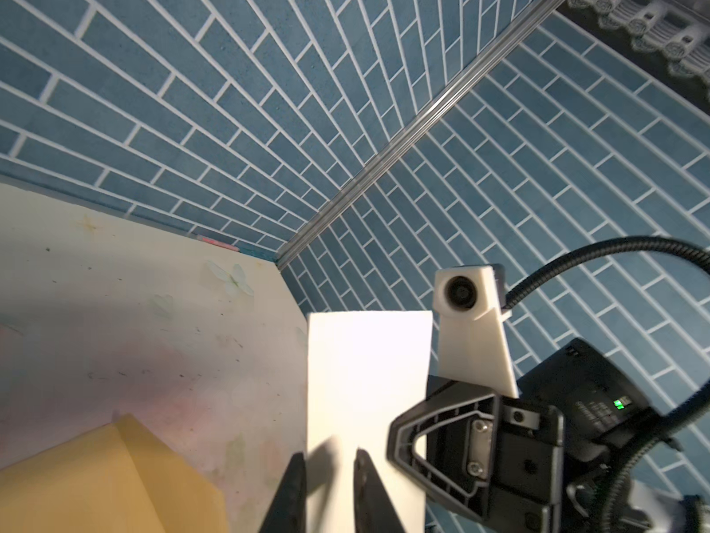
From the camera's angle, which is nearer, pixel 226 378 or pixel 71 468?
pixel 71 468

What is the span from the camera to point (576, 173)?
0.66 meters

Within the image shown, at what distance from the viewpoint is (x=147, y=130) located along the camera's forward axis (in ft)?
1.35

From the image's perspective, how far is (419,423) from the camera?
14.3cm

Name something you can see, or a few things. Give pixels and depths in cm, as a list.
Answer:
- mustard-yellow envelope (74,484): 21.0 cm

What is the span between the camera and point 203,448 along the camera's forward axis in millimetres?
319

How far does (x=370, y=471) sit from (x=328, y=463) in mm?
33

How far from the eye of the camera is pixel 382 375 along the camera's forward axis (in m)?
0.13

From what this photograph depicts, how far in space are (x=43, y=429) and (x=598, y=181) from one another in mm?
893

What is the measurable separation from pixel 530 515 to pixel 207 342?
41.7cm

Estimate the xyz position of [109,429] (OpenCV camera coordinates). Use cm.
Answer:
(-23.6, 14.5, 25.5)

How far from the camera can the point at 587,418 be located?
21.1cm

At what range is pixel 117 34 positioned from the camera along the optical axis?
32.7 centimetres

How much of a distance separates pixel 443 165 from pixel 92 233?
698 millimetres

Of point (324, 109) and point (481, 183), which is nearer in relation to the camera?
point (324, 109)

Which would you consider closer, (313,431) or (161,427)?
(313,431)

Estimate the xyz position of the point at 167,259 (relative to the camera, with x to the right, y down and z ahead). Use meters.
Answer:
(-0.310, -0.011, 0.464)

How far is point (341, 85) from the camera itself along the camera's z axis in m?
0.56
